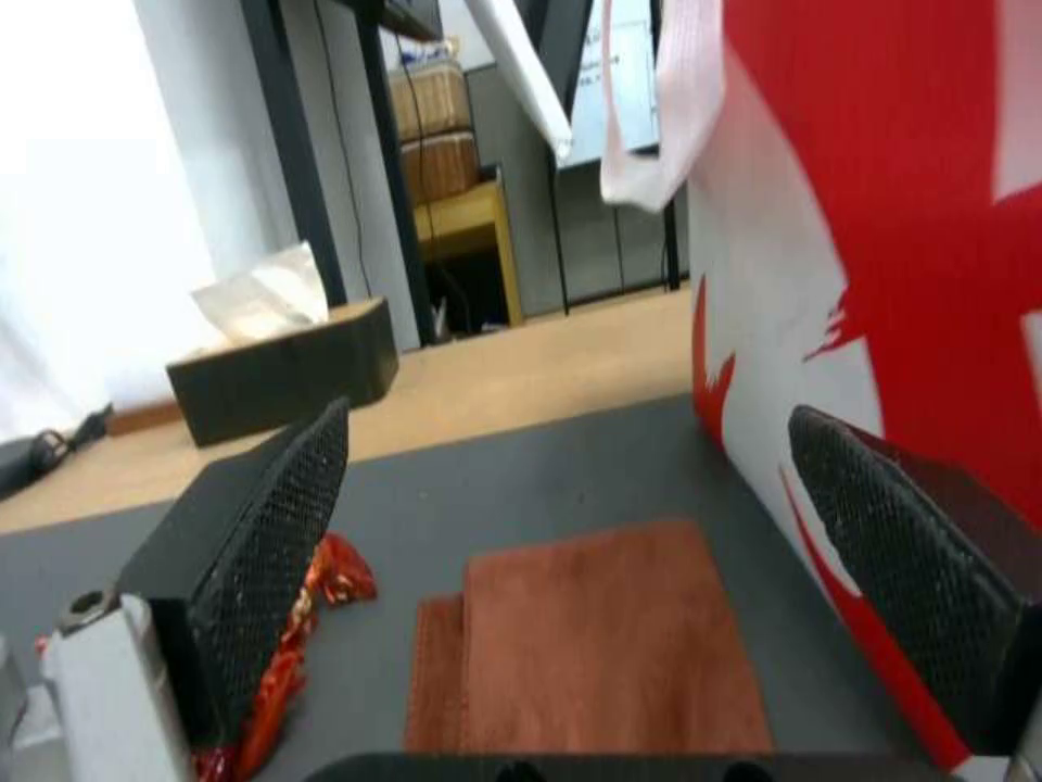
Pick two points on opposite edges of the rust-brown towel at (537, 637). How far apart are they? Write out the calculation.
Real span ≈ 15.3 cm
Opposite edges: (417, 639), (739, 636)
Span in pixels = √((739 − 417)² + (639 − 636)²) = 322 px
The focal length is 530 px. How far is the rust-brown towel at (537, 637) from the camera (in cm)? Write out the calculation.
Depth = focal length × real span / span in pixels = 530 × 15.3 / 322 = 25.2 cm
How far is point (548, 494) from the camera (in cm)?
38.2
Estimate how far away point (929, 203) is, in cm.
14.0
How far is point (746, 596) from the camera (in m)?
0.27
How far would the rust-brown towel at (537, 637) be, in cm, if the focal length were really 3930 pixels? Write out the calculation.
Depth = focal length × real span / span in pixels = 3930 × 15.3 / 322 = 186.7 cm
